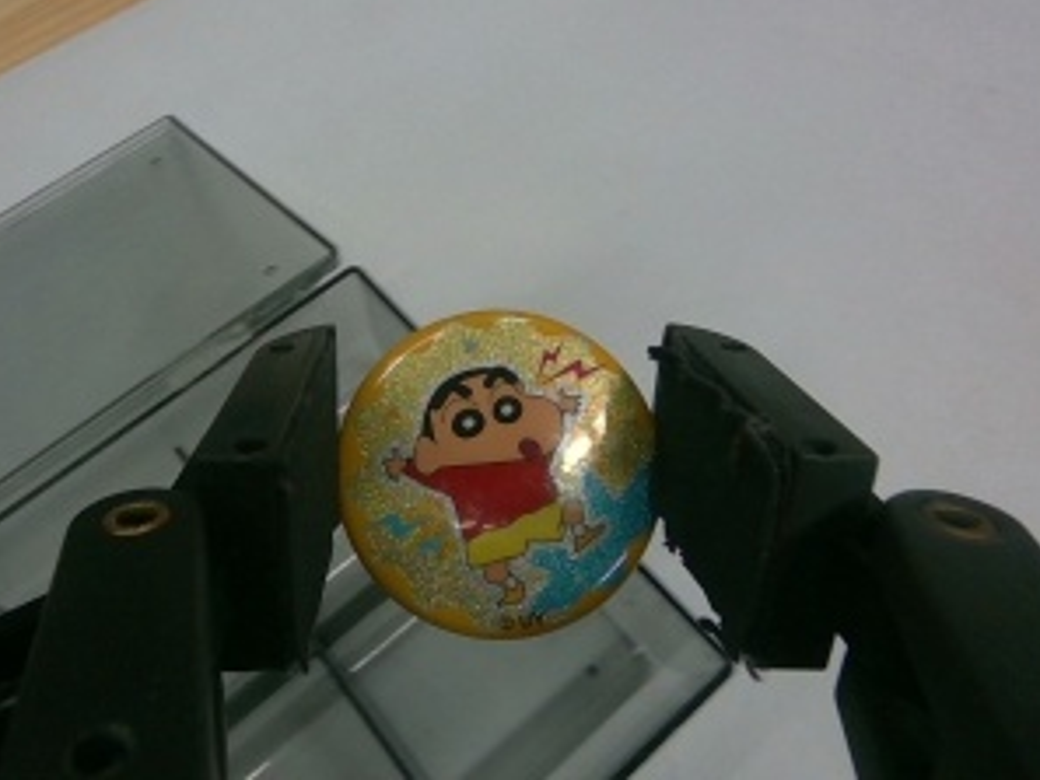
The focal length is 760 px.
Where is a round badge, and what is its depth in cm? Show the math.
Position in the image: (495, 438)
Opposite edges: (497, 313), (497, 634)
Apparent span = 634 − 313 = 321 px
Real span ≈ 3.8 cm
Distance = focal length × real span ÷ apparent span = 760 × 3.8 ÷ 321 = 9.0 cm
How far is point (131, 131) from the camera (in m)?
0.28
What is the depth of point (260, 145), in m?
0.27
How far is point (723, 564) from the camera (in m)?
0.07
